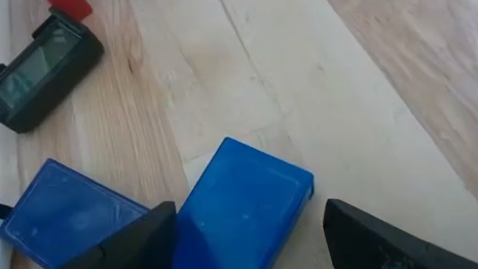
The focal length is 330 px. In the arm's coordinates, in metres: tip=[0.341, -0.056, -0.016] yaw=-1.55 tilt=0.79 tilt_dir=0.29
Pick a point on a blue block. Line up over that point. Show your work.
Blue block: at (236, 234)
Where the gripper would land: (253, 213)
Error right in the image ≈ -0.003 m
Error up in the image ≈ -0.008 m
Image right, in the arm's axes = (cos(yaw), sin(yaw)) = (cos(-1.55), sin(-1.55)) = (0.021, -1.000)
Image up, in the arm's axes = (-sin(yaw), cos(yaw)) = (1.000, 0.021)
Move = error right × image right + error up × image up = -0.003 × (0.021, -1.000) + (-0.008) × (1.000, 0.021) = (-0.008, 0.003) m
Target = tip + move = (0.341, -0.056) + (-0.008, 0.003) = (0.333, -0.053) m
Distance to move = √((-0.008)² + 0.003²) = 0.009 m
Lined up already (within 0.02 m)? 0.009 < 0.02, so yes
